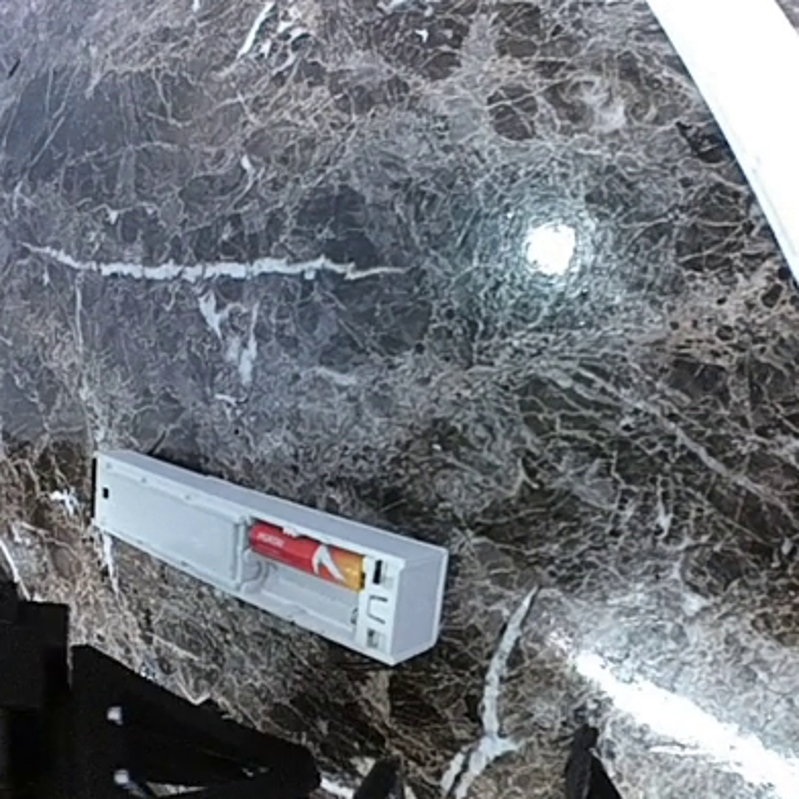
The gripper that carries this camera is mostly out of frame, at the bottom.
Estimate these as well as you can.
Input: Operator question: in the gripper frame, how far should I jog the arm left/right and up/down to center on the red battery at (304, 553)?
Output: Go 50 millimeters to the left and 23 millimeters down.
